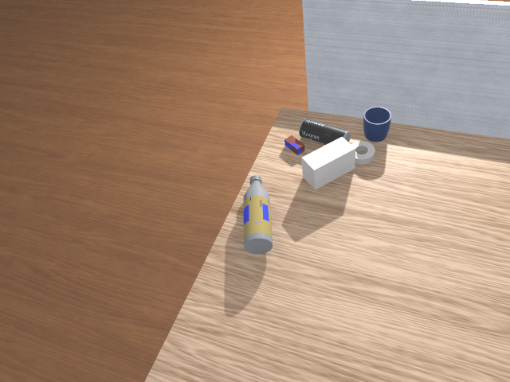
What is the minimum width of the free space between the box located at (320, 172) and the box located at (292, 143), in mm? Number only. 74
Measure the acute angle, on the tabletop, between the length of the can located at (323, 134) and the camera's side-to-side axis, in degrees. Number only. 31
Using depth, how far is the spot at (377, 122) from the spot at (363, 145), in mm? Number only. 99
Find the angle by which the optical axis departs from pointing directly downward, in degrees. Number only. 41
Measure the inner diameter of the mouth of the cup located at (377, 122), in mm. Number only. 64
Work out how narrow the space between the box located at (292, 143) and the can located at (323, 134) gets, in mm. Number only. 17
